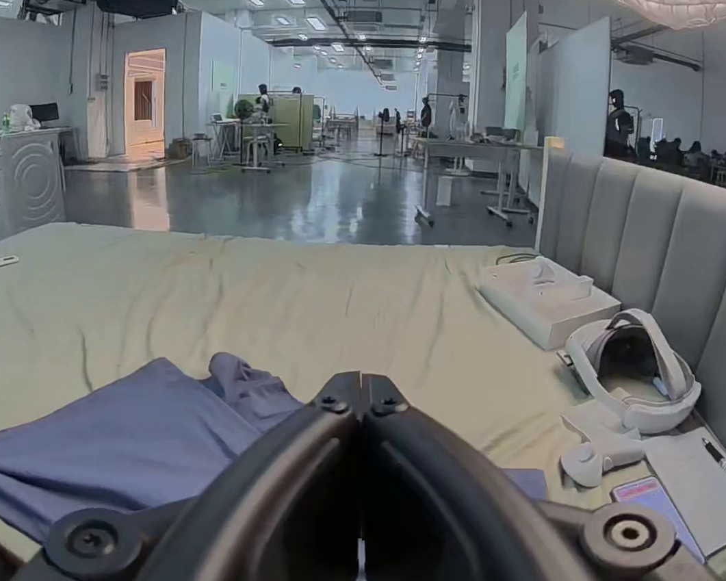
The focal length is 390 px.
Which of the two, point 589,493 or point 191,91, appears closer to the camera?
point 589,493

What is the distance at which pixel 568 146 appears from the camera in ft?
9.612

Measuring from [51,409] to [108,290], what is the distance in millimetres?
439

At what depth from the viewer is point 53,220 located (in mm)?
2386

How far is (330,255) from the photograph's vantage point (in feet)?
3.822

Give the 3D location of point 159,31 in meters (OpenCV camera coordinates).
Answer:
(-4.012, -4.826, 5.683)

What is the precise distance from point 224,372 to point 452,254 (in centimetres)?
83.1

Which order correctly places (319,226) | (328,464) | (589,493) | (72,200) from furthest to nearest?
(72,200) > (319,226) > (589,493) > (328,464)

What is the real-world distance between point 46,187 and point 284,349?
286.3cm

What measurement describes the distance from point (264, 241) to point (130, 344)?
2.193 ft

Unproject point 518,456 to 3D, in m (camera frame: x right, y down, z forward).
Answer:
(0.206, 0.232, 0.479)

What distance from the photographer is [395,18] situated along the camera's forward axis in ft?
20.856

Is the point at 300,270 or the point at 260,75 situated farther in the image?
the point at 260,75

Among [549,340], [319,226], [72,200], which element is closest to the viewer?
[549,340]

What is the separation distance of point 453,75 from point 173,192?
5.259 metres

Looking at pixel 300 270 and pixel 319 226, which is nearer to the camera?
pixel 300 270

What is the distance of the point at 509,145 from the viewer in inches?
126.25

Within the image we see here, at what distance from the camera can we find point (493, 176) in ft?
18.914

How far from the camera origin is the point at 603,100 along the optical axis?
7.180ft

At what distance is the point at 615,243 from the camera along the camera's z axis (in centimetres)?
75.8

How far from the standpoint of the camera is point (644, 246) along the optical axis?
648 millimetres

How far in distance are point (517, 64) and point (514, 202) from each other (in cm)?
158.7

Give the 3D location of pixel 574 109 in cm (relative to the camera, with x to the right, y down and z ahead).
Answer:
(181.6, -145.2, 272.6)
